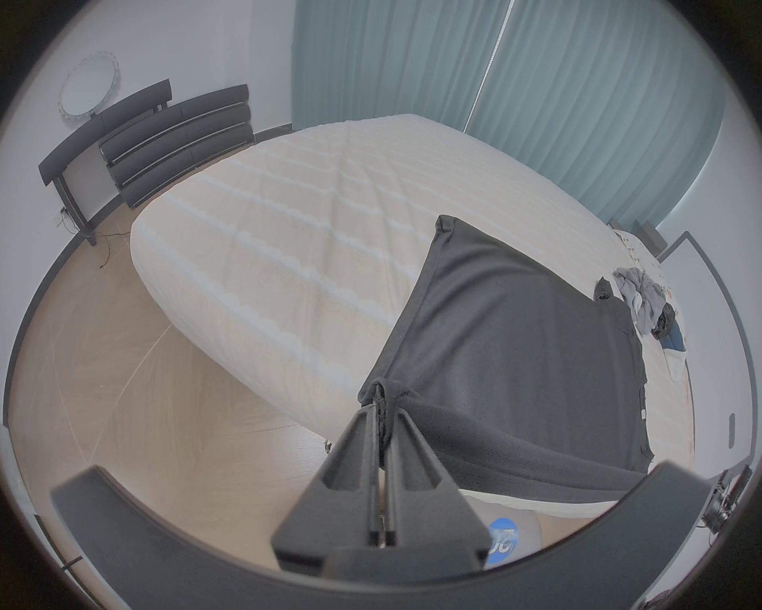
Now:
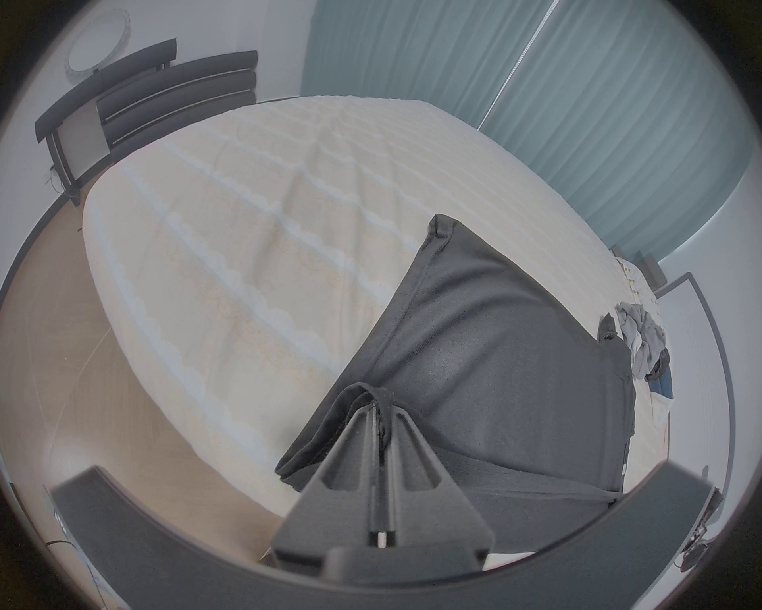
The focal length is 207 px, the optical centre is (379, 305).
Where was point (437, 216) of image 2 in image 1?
[441, 216]
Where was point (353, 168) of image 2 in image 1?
[371, 188]
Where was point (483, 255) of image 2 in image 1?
[480, 241]
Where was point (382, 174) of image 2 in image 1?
[393, 190]
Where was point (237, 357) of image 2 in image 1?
[324, 320]
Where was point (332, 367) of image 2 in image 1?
[389, 320]
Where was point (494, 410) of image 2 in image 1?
[505, 344]
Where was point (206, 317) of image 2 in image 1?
[294, 298]
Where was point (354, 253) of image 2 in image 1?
[388, 249]
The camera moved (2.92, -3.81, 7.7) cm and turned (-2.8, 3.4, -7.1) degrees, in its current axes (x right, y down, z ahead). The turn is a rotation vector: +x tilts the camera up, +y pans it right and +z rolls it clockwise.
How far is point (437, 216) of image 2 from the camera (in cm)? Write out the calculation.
In image 1: (441, 216)
Lens distortion: small
Corrected for the turn = (441, 216) rotated by (2.8, -3.4, 7.1) degrees = (440, 213)
Disparity in x = 440 - 437 = 3 px, too small to triangulate
Depth by eye ≈ 24.1 cm
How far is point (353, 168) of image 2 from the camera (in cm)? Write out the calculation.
In image 1: (371, 188)
Lens distortion: too large to triangulate
Depth by eye ≈ 25.9 cm
